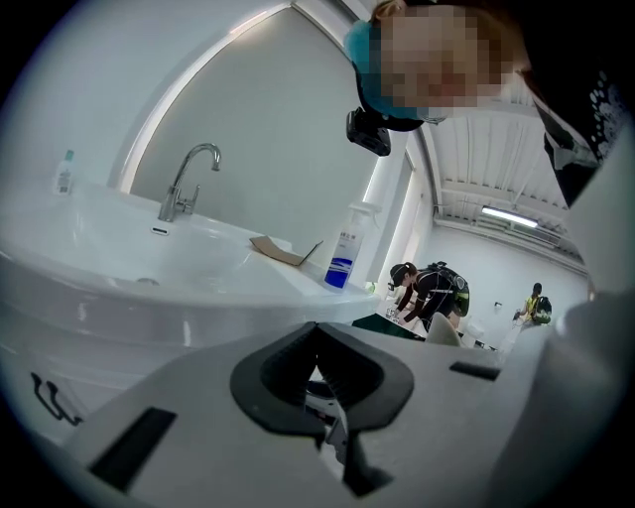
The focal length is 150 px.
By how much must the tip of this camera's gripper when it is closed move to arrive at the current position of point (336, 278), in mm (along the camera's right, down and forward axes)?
(47, 13, 260)

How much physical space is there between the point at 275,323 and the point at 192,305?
9.0cm

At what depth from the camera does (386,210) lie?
141.7 centimetres

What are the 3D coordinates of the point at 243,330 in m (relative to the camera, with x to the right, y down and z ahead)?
(-0.071, 0.079, 0.130)

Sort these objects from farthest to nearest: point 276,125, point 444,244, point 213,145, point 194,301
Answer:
1. point 444,244
2. point 276,125
3. point 213,145
4. point 194,301

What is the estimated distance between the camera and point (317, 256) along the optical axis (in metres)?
1.199

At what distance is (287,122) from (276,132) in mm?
102

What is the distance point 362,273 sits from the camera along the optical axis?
1450 millimetres

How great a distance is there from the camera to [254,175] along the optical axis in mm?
685

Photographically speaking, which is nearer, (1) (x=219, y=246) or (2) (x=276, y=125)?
(1) (x=219, y=246)

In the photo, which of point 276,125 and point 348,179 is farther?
point 348,179

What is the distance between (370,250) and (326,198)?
69.6cm

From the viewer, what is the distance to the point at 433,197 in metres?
2.803

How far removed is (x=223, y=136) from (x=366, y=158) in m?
1.209

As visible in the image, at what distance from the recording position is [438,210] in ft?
10.357

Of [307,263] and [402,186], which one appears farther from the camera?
[402,186]

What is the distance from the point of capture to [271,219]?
0.831m

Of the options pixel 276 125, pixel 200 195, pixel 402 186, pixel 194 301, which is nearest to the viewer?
pixel 194 301

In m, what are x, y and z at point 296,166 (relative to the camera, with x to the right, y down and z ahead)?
(-0.114, -0.518, 0.819)

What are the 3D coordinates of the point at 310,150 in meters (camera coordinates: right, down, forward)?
(-0.032, -0.650, 0.841)

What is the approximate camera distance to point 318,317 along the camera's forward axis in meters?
0.207

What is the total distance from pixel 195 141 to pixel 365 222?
768 mm

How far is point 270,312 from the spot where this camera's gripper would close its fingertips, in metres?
0.067

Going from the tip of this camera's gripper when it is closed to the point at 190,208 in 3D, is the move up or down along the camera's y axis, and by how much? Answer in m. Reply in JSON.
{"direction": "up", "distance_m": 0.193}

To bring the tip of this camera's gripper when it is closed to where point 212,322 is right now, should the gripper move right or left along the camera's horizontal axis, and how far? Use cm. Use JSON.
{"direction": "left", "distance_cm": 9.7}

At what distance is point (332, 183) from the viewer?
1056mm

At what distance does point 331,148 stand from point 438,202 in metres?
3.453
